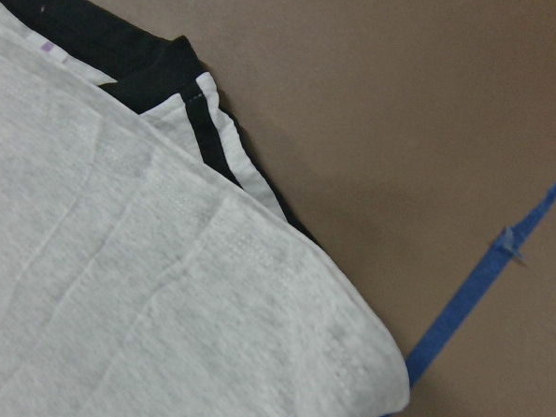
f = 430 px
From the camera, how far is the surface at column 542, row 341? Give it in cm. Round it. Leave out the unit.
19
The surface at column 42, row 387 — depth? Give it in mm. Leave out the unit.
211
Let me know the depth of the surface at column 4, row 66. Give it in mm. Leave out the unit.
234
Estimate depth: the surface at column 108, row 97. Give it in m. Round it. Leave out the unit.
0.22
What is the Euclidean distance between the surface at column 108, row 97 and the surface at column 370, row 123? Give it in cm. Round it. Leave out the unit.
13
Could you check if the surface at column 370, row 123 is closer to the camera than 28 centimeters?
Yes.
